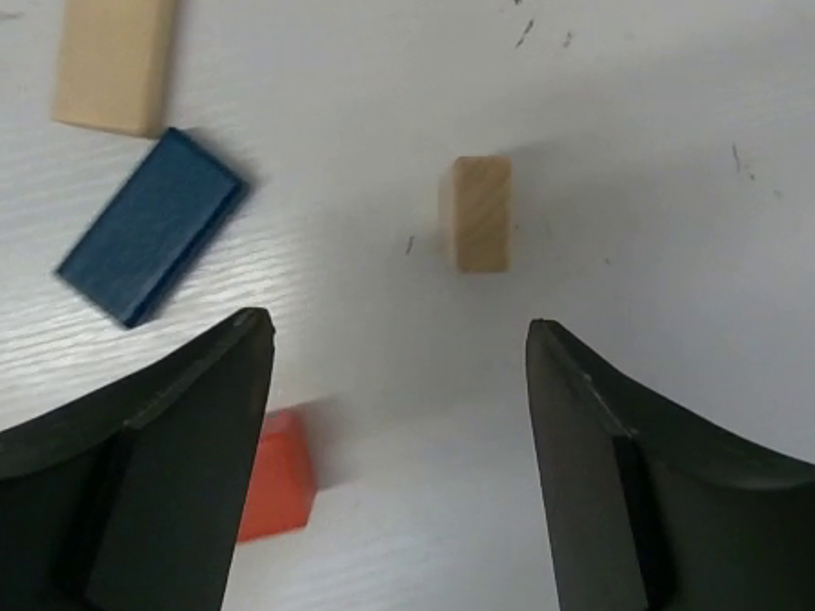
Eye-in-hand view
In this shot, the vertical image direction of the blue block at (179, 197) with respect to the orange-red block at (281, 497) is up.
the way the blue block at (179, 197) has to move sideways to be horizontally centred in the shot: right.
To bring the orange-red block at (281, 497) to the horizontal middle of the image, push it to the right.
